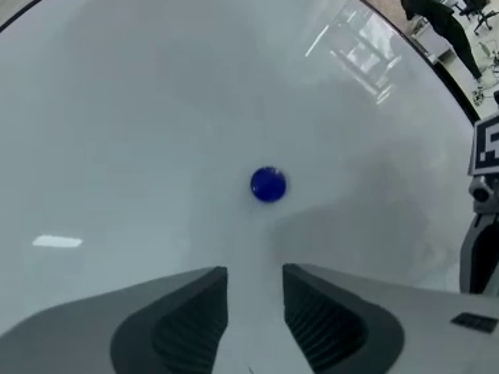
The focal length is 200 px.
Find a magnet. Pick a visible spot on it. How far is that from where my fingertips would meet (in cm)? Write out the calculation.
Where the fingertips would meet: at (270, 254), depth ≈ 11.0 cm
Magnet: at (268, 184), depth ≈ 21.1 cm
Ahead = object depth − fingertip depth = 21.1 − 11.0 = 10.1 cm
Right of the fingertips ≈ 0.5 cm
Down from the fingertips ≈ -3.1 cm
Total distance = √(ahead² + right² + down²) = √(10.1² + 0.5² + (-3.1)²) = 10.6 cm
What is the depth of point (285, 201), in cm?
21.4
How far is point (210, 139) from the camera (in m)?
0.209
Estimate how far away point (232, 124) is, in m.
0.217
